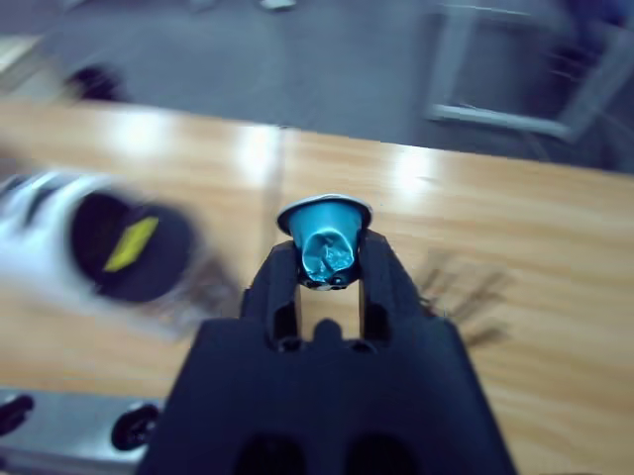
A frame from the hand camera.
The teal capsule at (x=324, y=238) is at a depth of 0.097 meters.
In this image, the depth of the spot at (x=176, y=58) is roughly 2.010 meters.
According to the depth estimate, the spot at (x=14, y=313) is 0.393 meters from the camera.
